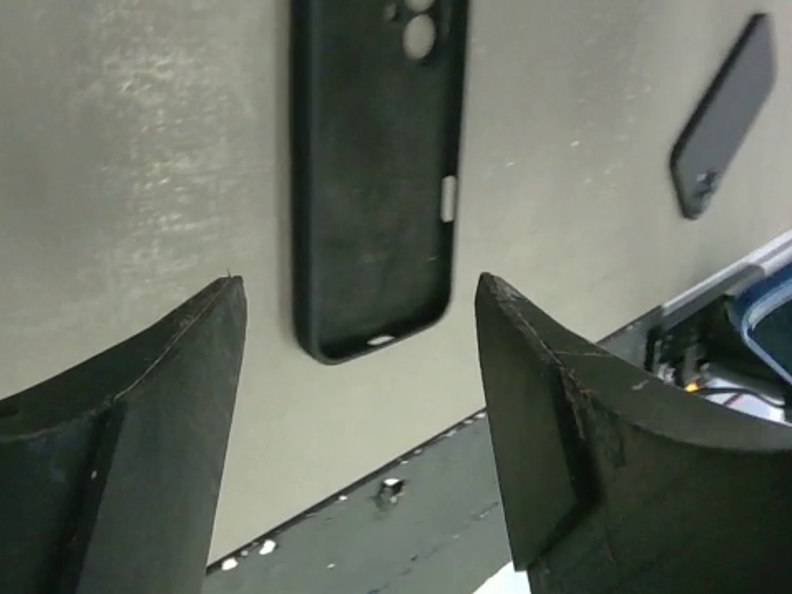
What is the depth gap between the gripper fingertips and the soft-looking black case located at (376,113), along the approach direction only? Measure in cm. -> 9.9 cm
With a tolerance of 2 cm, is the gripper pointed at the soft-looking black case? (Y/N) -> N
